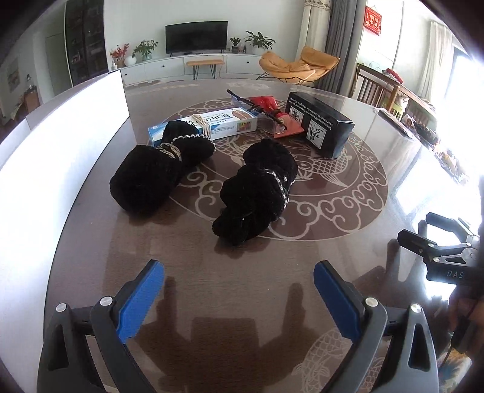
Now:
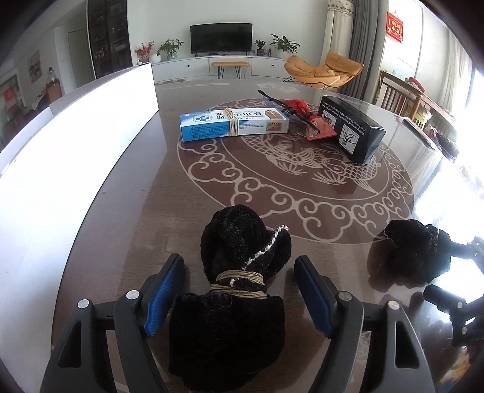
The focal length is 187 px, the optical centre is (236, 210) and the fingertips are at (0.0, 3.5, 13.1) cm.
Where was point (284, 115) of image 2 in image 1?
[251, 114]
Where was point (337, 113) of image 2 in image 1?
[304, 109]
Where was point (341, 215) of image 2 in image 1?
[307, 211]
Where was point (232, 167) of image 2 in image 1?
[197, 171]
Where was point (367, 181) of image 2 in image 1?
[337, 175]
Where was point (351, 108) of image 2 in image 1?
[319, 103]
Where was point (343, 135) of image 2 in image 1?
[311, 130]
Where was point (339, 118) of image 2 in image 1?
[306, 113]
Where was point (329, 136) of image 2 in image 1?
[297, 133]
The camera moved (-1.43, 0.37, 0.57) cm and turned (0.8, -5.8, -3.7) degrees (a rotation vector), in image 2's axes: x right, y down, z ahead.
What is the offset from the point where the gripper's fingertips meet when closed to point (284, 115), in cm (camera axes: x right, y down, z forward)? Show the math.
Match in image 1: (251, 114)
Lens distortion: too large to triangulate
Depth ≈ 22.7 cm
Right of the camera ≈ 6.5 cm
Down from the camera ≈ -13.0 cm
Offset = (right, down, depth) - fingertips = (6.5, -13.0, 22.7) - (0.0, 3.5, 13.1) = (6.5, -16.5, 9.6) cm
Between the fingers? no
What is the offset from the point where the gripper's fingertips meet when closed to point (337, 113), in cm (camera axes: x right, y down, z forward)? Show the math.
Match in image 1: (304, 109)
Lens distortion: too large to triangulate
Depth ≈ 20.0 cm
Right of the camera ≈ 13.5 cm
Down from the camera ≈ -13.0 cm
Offset = (right, down, depth) - fingertips = (13.5, -13.0, 20.0) - (0.0, 3.5, 13.1) = (13.5, -16.5, 6.9) cm
Between the fingers? no
